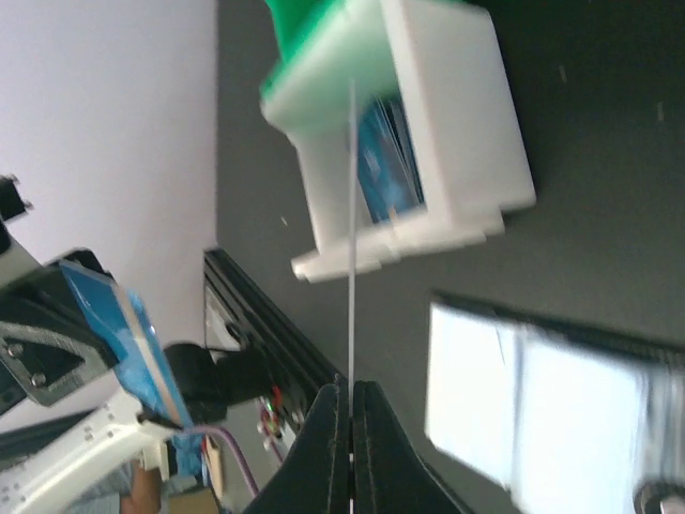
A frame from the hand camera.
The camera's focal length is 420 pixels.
Please tell me the depth of the spot at (426, 410) as seen from the camera.
297 millimeters.
the spot at (587, 318) further from lens than the spot at (407, 38)
(Y/N)
Y.
What's the z-distance of the spot at (617, 454) from the camera?
177 millimeters.
